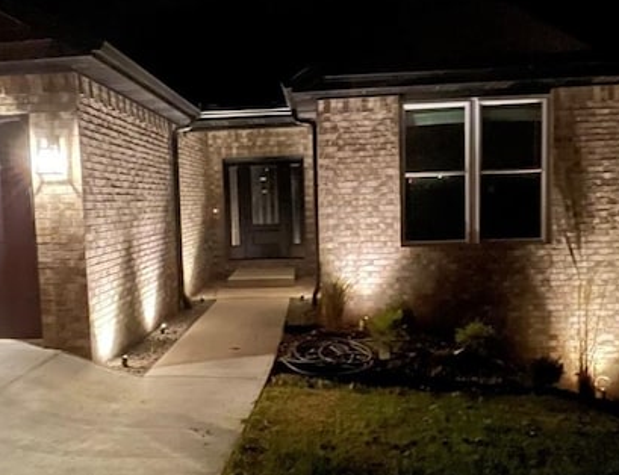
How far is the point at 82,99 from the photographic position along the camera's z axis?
5168 mm

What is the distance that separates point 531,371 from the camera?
6.86 m

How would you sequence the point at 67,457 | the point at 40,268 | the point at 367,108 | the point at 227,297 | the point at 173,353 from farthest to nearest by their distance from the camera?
1. the point at 227,297
2. the point at 367,108
3. the point at 173,353
4. the point at 40,268
5. the point at 67,457

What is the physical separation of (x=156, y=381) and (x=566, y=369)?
5.66 m

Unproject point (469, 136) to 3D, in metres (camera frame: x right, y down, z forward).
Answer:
(2.20, -1.40, 7.50)

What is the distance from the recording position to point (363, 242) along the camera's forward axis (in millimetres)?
7467

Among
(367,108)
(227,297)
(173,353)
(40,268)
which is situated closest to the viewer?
(40,268)

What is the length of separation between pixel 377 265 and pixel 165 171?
3.76m

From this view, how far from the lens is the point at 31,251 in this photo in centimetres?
529

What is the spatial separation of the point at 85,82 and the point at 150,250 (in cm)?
290

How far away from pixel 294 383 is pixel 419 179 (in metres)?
3.58

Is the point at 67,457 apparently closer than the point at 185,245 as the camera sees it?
Yes

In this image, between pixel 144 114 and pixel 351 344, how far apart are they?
14.3 ft

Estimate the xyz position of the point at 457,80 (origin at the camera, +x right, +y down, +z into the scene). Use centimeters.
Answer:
(190, -203, 696)

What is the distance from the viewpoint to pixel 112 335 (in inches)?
233

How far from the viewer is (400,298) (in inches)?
295

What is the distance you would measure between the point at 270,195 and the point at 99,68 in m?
6.87

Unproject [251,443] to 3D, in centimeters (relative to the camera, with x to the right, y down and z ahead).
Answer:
(-44, 154, 389)

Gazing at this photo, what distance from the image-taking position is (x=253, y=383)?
5.17 metres

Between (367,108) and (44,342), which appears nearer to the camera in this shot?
(44,342)

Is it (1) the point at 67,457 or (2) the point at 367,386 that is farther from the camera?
(2) the point at 367,386

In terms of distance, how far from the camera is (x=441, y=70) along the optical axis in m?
6.82

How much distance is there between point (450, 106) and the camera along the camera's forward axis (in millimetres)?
7523
